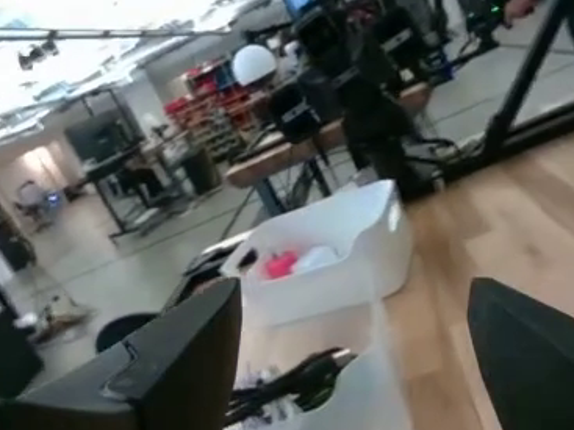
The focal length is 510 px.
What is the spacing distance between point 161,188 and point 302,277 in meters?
4.69

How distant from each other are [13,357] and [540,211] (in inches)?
143.58

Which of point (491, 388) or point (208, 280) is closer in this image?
point (491, 388)

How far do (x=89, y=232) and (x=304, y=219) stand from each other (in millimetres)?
4857

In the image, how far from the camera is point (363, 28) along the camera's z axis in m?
0.60

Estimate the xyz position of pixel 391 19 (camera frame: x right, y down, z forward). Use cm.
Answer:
(12.2, -22.7, 58.1)

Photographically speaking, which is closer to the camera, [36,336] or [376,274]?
[376,274]

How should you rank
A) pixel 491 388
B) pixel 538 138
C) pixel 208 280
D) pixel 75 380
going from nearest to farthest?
1. pixel 75 380
2. pixel 491 388
3. pixel 538 138
4. pixel 208 280

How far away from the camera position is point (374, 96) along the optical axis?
0.59 m

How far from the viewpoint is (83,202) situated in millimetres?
5065

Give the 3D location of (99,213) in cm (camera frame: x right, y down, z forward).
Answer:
(-182.8, -1.5, 508.1)

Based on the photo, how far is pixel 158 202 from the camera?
5079mm

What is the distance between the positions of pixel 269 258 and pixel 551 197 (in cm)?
34.9

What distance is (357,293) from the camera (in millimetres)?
524

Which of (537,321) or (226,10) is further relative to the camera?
(226,10)

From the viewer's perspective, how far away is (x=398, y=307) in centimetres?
49.7

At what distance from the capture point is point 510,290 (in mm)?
96

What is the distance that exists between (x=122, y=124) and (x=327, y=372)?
192.96 inches

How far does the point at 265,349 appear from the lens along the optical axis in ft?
1.81

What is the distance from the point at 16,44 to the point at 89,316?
8.842ft

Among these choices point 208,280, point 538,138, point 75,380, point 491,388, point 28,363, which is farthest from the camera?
point 28,363

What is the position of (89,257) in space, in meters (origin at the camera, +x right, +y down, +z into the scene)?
(-1.881, 0.405, 4.979)

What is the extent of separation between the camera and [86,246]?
5.08 meters
